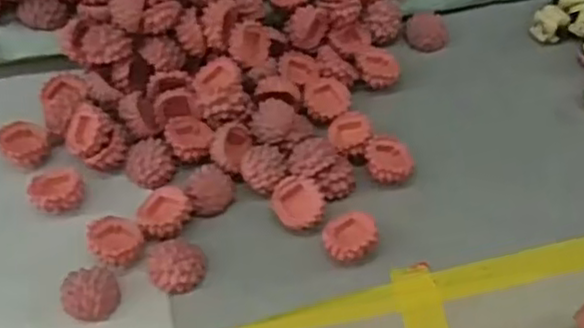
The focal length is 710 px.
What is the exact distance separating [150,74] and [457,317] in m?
0.157

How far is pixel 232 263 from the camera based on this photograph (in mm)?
268

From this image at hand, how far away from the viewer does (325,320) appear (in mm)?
251

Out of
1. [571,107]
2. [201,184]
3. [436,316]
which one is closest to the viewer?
[436,316]

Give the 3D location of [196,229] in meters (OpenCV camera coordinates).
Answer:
(-0.037, 0.025, 0.274)

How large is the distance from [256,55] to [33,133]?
0.317 feet

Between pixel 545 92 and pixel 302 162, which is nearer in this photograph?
pixel 302 162

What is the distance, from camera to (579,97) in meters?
0.315

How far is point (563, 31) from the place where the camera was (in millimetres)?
336

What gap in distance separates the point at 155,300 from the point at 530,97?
18.5cm

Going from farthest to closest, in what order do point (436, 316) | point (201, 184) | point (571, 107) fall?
point (571, 107), point (201, 184), point (436, 316)

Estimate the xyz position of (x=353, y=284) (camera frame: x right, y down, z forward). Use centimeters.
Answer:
(2.3, 4.5, 26.1)

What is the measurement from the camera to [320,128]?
0.976 ft

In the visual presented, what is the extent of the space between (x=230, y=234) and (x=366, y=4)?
0.127 m

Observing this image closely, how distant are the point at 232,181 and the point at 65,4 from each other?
0.113m

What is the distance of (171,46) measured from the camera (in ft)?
0.976

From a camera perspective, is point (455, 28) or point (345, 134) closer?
point (345, 134)

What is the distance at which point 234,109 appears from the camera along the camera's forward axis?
0.286 m

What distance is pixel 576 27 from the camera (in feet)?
1.098

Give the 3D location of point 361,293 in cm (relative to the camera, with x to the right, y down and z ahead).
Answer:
(2.5, 4.7, 25.8)

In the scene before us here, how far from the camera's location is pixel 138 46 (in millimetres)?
300

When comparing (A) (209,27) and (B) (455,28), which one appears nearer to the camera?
(A) (209,27)

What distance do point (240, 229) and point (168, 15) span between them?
92 millimetres
